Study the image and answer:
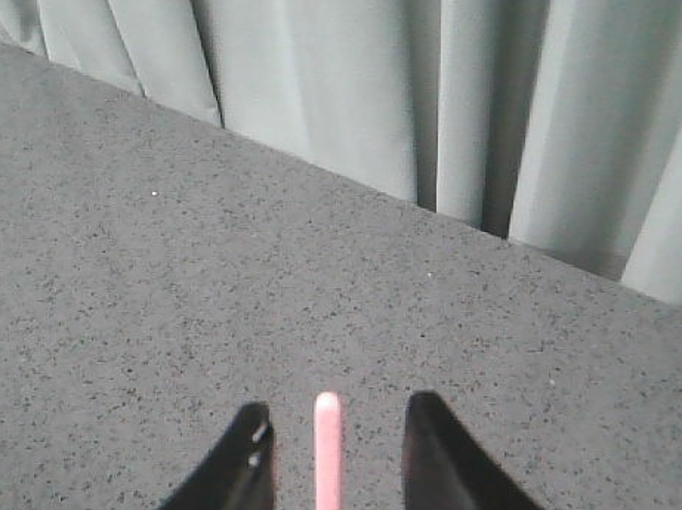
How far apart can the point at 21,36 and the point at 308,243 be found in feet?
1.391

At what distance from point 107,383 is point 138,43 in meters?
0.314

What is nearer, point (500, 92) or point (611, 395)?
point (611, 395)

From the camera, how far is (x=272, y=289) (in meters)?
0.505

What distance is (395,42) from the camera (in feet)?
1.610

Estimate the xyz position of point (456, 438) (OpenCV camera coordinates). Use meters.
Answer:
(0.015, 0.024, 0.096)

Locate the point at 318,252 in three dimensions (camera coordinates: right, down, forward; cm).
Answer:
(-1.6, -0.2, 52.9)

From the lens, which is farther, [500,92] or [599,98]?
[500,92]

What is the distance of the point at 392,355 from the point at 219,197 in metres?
0.206

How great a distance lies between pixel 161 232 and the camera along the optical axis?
550 millimetres

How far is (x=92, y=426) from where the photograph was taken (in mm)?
429

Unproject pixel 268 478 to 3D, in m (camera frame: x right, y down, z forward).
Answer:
(-0.009, 0.029, 0.094)

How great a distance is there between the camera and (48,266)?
52.7cm

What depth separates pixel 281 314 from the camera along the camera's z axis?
19.21 inches

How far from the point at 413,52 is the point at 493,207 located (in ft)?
0.456

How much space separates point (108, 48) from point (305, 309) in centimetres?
33.8

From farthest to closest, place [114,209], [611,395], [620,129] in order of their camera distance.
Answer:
1. [114,209]
2. [620,129]
3. [611,395]

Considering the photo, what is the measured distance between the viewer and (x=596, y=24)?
1.376ft

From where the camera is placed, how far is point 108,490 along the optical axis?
1.308 feet

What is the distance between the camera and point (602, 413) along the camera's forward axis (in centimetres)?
42.6

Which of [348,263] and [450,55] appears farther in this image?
[348,263]

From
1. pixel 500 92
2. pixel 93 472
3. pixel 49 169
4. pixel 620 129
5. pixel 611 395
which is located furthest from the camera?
pixel 49 169

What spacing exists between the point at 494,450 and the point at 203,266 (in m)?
0.239
